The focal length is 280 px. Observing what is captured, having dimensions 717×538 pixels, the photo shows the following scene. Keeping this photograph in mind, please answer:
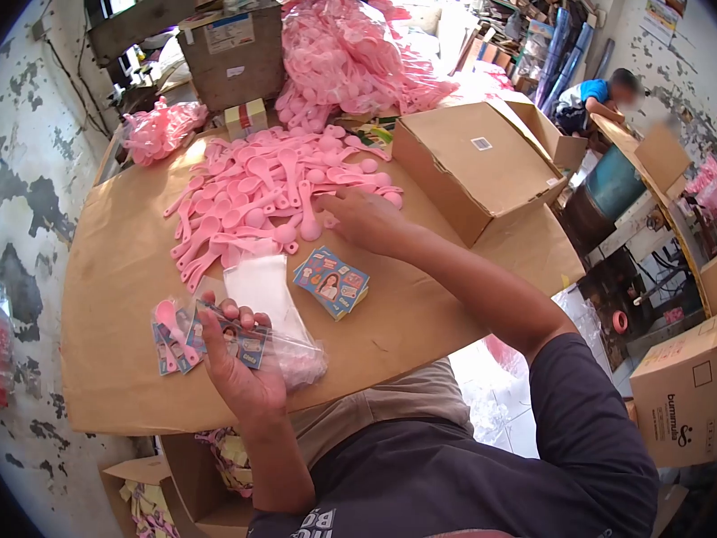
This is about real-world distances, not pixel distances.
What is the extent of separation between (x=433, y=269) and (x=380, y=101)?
1.419 feet

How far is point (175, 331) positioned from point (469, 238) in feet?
1.644

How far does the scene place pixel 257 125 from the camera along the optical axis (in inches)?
21.79

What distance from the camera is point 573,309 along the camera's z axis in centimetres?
129.5

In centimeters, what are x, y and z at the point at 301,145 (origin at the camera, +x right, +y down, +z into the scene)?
(-11.0, -23.5, 48.4)

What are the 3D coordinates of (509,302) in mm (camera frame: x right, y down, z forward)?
(190, 43, 308)

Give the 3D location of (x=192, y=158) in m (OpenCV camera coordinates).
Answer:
(-0.403, -0.262, 0.537)

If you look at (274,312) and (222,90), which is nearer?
(274,312)

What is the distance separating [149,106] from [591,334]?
2376 millimetres

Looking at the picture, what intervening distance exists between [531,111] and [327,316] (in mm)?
2163

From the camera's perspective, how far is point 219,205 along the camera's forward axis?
43.6 centimetres

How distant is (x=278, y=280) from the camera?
386mm

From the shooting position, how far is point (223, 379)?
0.775 ft

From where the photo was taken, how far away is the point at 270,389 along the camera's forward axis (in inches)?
10.50

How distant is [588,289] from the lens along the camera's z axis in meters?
1.395

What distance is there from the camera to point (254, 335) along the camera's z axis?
0.292 metres

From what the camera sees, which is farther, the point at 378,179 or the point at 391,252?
the point at 378,179

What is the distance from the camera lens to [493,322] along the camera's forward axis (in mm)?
344

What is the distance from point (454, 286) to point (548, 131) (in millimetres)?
2047

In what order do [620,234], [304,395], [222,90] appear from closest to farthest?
[304,395] → [222,90] → [620,234]

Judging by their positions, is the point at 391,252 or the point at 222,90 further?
the point at 222,90

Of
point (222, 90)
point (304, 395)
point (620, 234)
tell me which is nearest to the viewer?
point (304, 395)

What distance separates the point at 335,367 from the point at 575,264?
50.4cm
